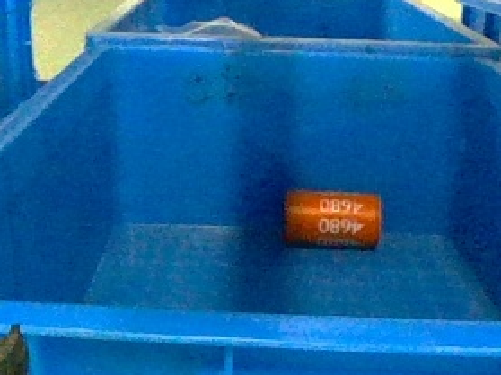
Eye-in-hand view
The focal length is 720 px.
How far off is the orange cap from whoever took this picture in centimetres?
57.7 cm
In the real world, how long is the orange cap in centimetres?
7.7 cm
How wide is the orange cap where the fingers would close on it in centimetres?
4.5 cm
